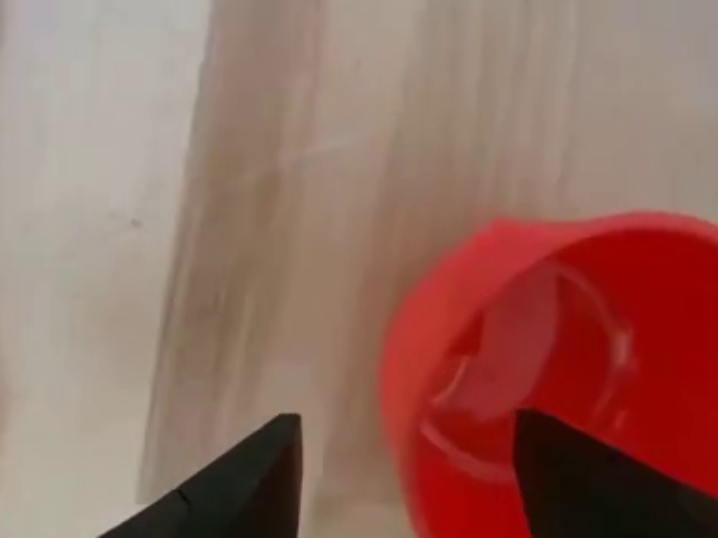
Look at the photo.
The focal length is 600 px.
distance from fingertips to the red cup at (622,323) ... 7.2 centimeters
